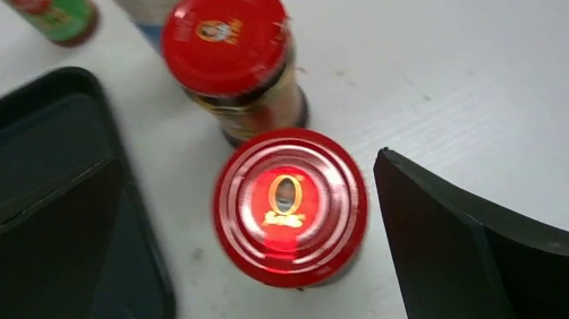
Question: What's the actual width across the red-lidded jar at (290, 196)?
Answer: Roughly 64 millimetres.

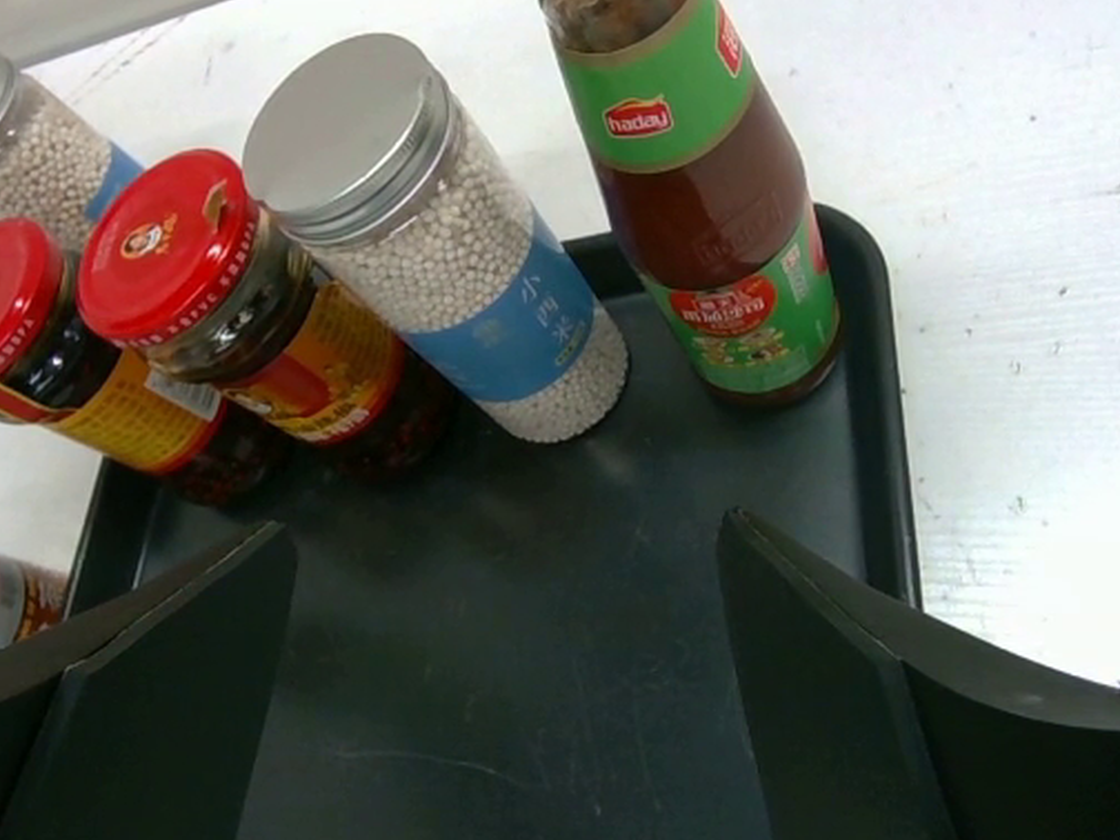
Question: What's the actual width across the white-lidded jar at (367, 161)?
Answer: Roughly 52 millimetres.

